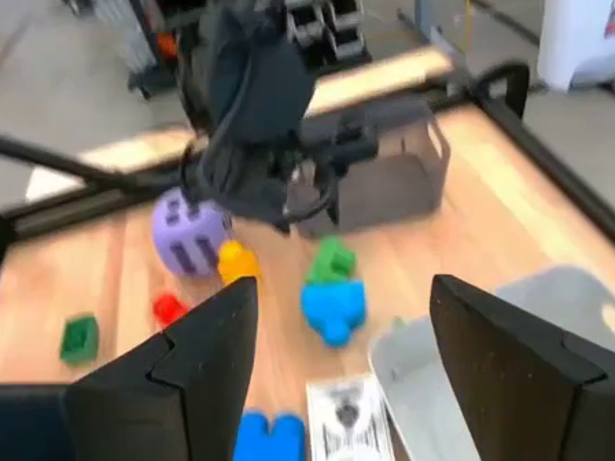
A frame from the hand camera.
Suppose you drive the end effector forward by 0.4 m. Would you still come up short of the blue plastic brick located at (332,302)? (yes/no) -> No.
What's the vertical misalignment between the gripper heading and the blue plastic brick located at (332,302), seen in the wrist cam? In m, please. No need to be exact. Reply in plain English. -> A correction of 0.18 m down.
